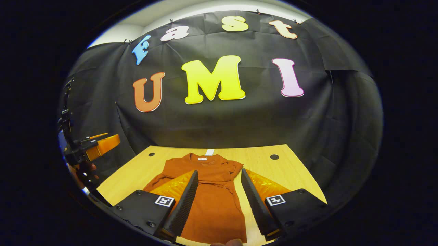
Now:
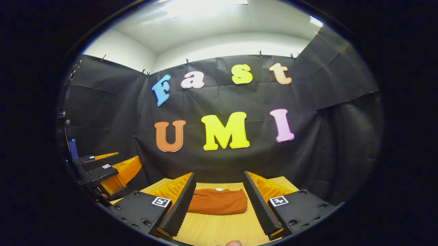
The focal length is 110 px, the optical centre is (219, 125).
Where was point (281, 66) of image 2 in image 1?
[283, 24]
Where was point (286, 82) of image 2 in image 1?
[291, 36]
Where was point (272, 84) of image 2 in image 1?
[273, 35]
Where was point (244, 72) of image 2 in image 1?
[238, 22]
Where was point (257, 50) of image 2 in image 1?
[254, 9]
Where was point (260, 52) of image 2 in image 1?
[257, 10]
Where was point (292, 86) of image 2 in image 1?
[298, 42]
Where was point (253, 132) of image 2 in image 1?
[250, 79]
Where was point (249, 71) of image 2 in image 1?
[244, 21]
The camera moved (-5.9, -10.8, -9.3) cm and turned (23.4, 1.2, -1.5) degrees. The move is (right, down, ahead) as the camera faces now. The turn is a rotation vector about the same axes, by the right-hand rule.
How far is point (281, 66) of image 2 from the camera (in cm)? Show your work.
Same point in image 1: (283, 24)
Lens distortion: too large to triangulate
Depth by eye ≈ 86.8 cm
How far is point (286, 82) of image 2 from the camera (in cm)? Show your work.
Same point in image 1: (291, 36)
Lens distortion: too large to triangulate
Depth by eye ≈ 83.6 cm
